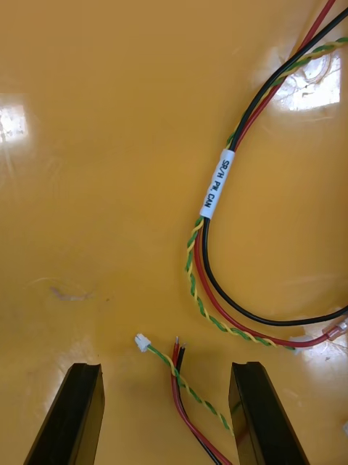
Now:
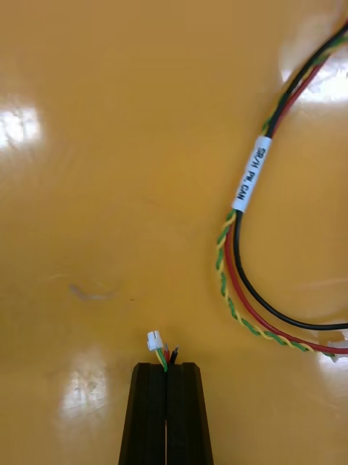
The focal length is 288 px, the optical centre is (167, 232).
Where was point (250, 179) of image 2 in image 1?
[216, 188]
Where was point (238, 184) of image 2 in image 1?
[206, 193]
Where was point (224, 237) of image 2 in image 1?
[193, 241]
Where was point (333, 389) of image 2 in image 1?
[295, 379]
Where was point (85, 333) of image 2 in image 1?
[64, 331]
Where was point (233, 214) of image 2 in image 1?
[201, 220]
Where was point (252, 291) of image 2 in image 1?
[220, 291]
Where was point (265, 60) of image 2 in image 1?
[229, 79]
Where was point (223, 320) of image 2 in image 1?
[194, 317]
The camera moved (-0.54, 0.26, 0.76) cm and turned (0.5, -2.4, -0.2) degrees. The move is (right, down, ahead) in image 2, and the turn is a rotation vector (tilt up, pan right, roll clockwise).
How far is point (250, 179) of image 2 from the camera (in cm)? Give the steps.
Match in image 1: (216, 188)
Lens distortion: small
With the camera's turn undone = (216, 188) rotated by (-0.5, 2.4, 0.2) degrees = (229, 190)
Shift in x = 229 - 250 = -21 px
Pixels from centre = 229 - 167 = 62 px
Depth = (focal length * move right - pixels from centre * move ahead) / shift = (288 * (-0.54) - 62 * 0.76) / (-21) = (-155.52 - 47.12) / (-21) = -202.64 / (-21) = 9.6 cm
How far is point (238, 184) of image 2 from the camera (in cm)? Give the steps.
Match in image 1: (206, 193)
Lens distortion: small
With the camera's turn undone = (206, 193) rotated by (-0.5, 2.4, 0.2) degrees = (218, 195)
Shift in x = 218 - 238 = -20 px
Pixels from centre = 218 - 167 = 51 px
Depth = (focal length * move right - pixels from centre * move ahead) / shift = (288 * (-0.54) - 51 * 0.76) / (-20) = (-155.52 - 38.76) / (-20) = -194.28 / (-20) = 9.7 cm
